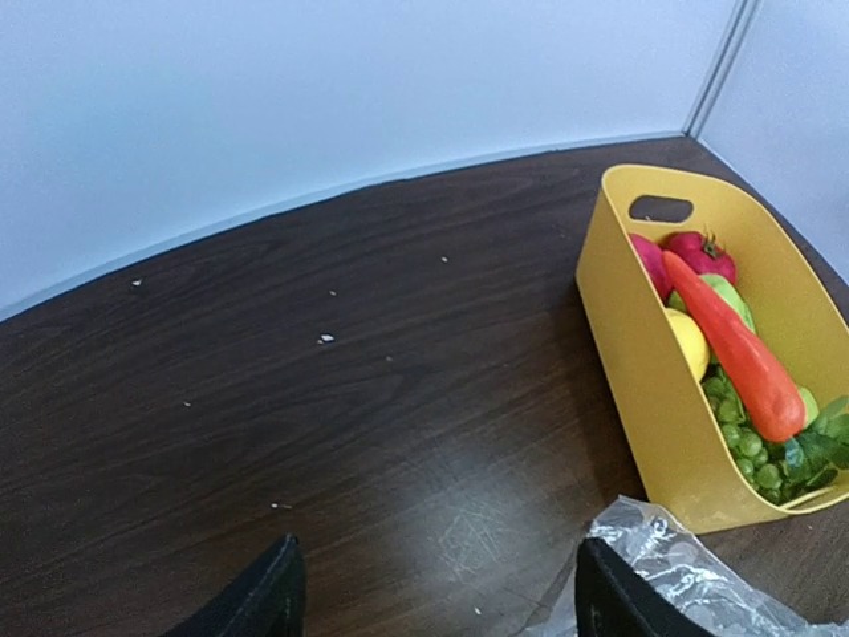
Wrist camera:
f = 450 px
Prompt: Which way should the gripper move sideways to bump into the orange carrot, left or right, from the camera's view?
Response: right

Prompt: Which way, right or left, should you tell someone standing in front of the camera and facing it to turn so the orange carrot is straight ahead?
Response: left

